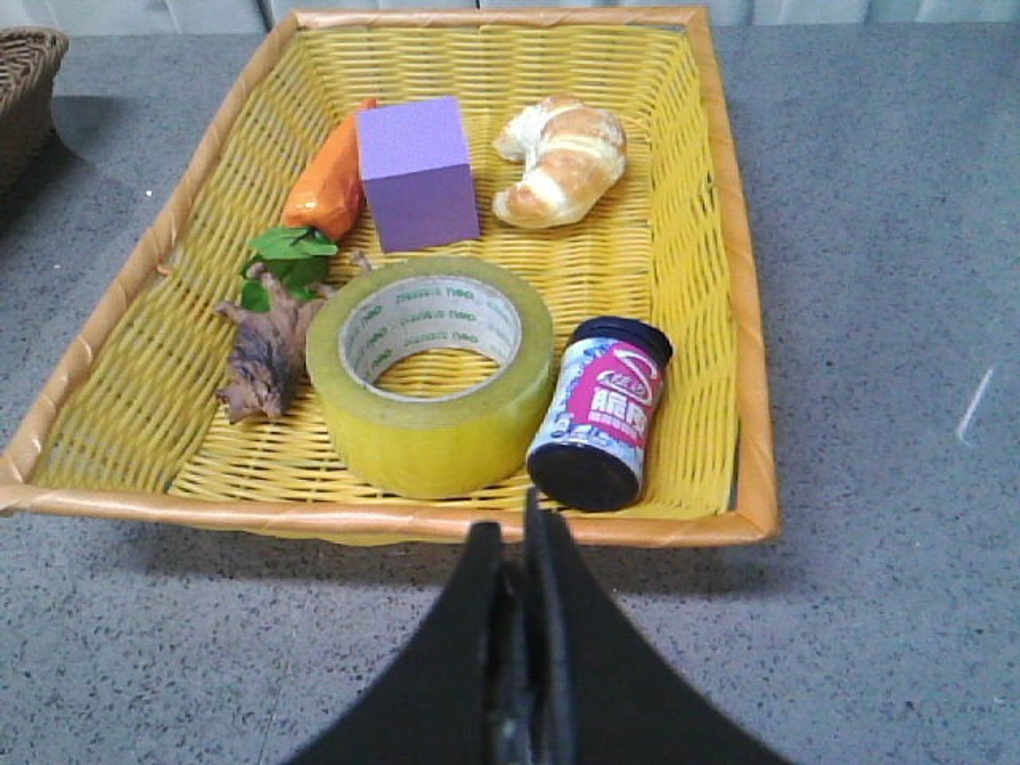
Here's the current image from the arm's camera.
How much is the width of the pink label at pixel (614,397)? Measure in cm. 3.5 cm
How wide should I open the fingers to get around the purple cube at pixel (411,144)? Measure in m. 0.058 m
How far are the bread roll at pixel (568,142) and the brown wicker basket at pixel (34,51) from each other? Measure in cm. 39.7 cm
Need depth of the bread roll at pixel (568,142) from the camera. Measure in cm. 45.5 cm
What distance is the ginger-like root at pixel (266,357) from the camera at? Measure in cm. 37.0 cm
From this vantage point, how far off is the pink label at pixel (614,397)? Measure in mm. 326 mm
